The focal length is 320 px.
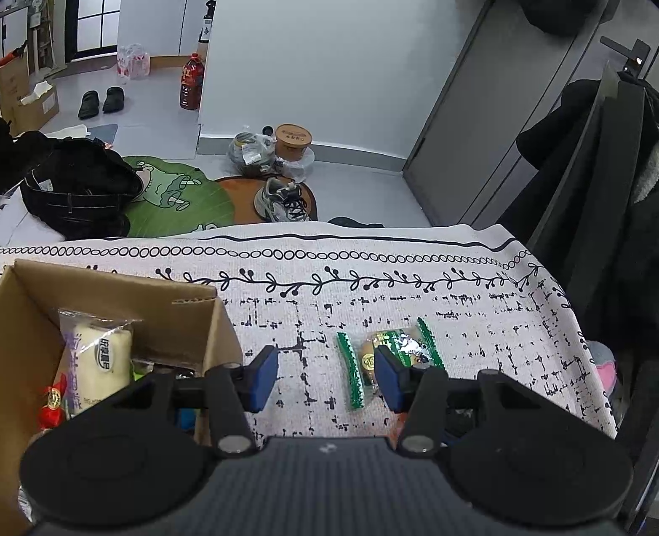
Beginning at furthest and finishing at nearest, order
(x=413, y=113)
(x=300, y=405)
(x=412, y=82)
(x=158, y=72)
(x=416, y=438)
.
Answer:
(x=158, y=72) > (x=413, y=113) > (x=412, y=82) > (x=300, y=405) > (x=416, y=438)

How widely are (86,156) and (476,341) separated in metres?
1.021

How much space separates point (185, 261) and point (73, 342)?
0.436 ft

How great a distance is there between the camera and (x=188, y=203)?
2.977 ft

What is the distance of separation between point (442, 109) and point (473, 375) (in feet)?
3.911

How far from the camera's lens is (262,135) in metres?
1.014

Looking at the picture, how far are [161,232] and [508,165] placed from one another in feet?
3.543

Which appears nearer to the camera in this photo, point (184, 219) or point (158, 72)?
point (184, 219)

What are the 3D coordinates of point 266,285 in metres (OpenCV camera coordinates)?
(-0.053, 0.015, 0.261)

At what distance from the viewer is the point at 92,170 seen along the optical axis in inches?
26.56

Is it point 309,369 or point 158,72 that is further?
point 158,72

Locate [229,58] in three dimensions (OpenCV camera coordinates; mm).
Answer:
(-342, -724, 865)

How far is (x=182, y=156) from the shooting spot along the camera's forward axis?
1.057 metres

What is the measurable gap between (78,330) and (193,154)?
1.126 m

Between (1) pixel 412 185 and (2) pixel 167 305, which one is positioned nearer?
(2) pixel 167 305

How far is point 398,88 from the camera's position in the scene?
107.0 cm

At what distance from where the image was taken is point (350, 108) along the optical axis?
1.119m

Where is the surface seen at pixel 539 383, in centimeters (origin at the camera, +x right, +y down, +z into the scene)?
(22.1, 11.9, 25.8)

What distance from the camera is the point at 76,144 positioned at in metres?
0.644

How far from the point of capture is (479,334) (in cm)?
28.3

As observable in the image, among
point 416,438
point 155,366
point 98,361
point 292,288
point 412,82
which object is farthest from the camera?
point 412,82

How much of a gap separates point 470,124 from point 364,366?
3.550 ft

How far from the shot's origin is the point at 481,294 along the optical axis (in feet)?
1.031
